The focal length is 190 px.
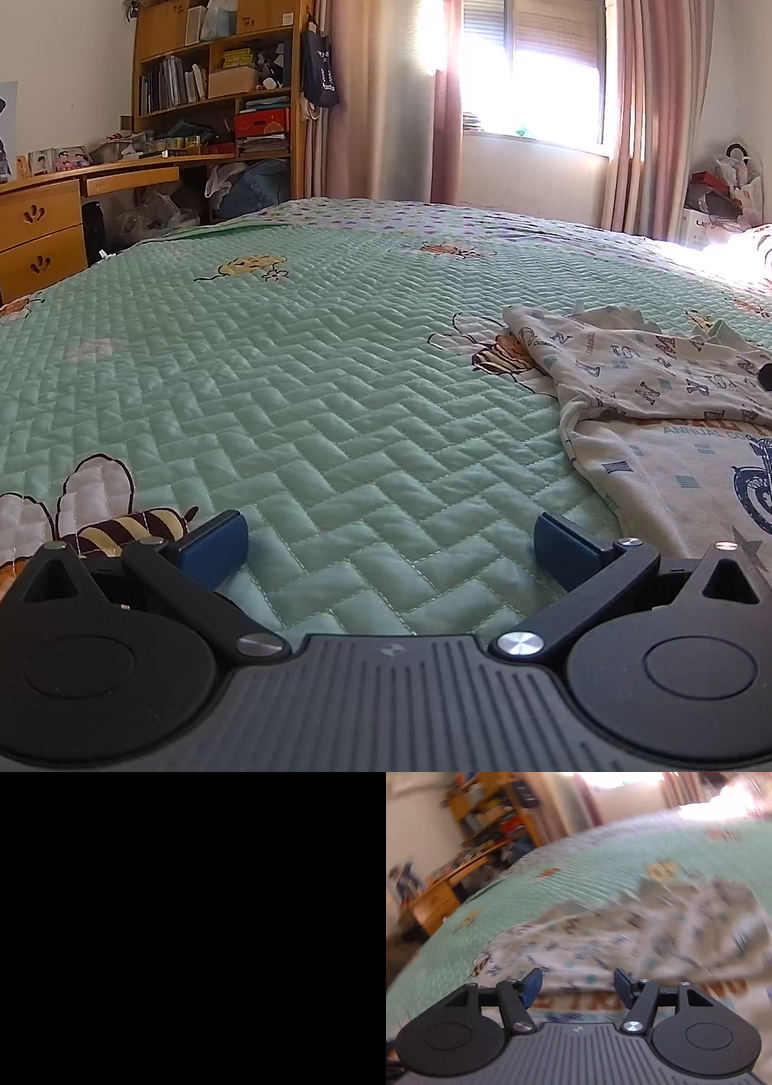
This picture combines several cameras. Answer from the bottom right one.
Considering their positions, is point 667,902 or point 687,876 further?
point 687,876

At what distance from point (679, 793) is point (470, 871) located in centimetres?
237.4

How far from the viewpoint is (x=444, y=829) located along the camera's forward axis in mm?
1687

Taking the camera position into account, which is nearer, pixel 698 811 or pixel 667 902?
pixel 667 902

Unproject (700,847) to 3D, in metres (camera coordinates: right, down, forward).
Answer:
(0.317, -0.210, 0.379)

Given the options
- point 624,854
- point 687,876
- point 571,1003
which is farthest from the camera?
point 624,854

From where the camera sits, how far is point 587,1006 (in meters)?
0.170

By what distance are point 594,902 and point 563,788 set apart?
2092 mm

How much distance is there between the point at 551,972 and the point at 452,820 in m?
2.782

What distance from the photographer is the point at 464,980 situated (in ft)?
0.981

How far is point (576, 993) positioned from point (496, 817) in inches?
91.95

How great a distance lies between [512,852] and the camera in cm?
204.0

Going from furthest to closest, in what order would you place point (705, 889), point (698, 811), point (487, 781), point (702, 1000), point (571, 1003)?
point (487, 781) > point (698, 811) > point (705, 889) > point (571, 1003) > point (702, 1000)

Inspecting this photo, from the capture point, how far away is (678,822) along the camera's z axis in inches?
27.90

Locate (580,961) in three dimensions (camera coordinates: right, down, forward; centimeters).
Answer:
(0.2, 4.1, 22.4)

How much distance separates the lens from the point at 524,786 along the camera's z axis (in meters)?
1.688

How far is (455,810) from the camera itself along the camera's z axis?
171.8 centimetres

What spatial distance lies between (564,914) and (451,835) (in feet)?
8.201

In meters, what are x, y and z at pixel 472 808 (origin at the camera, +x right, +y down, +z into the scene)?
(-1.332, -1.503, 1.690)

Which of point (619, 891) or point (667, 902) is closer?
point (667, 902)

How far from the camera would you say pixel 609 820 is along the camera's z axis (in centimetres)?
194.5

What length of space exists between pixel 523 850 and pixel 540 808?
568 mm

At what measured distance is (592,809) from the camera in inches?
72.07
